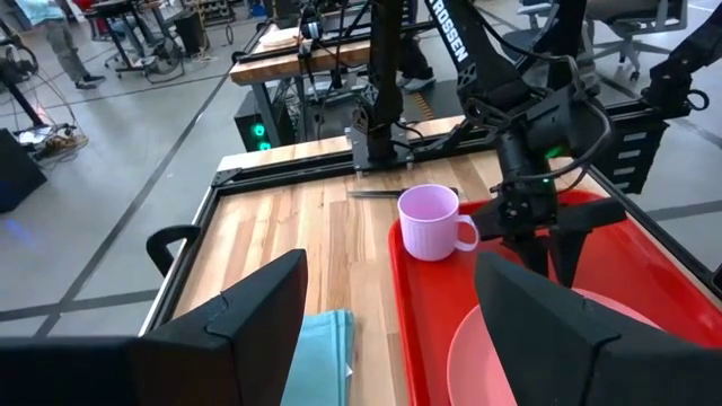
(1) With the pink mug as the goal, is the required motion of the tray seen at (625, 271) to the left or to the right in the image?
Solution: Left
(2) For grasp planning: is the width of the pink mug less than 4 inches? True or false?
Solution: True
